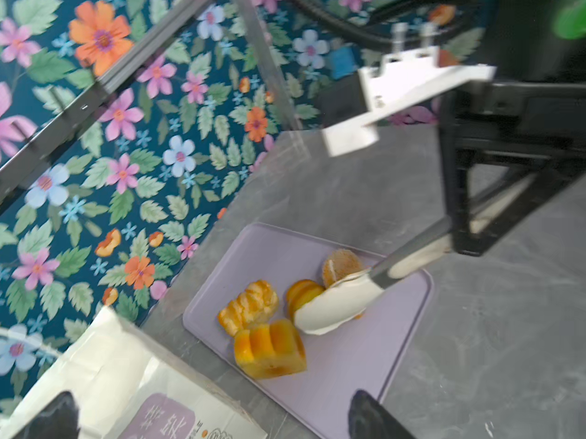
What's the distance from my viewpoint to the point at (555,427)? No need to be exact.
Answer: about 15 inches
The point at (139,279) and the point at (289,370): which of them is farther from the lens?
Answer: the point at (139,279)
Which one is farther, camera-wise: the point at (102,220) or the point at (480,141)?
Answer: the point at (102,220)
Tell me which of the point at (535,366) and the point at (187,31) sits nearer to the lens.
Answer: the point at (535,366)
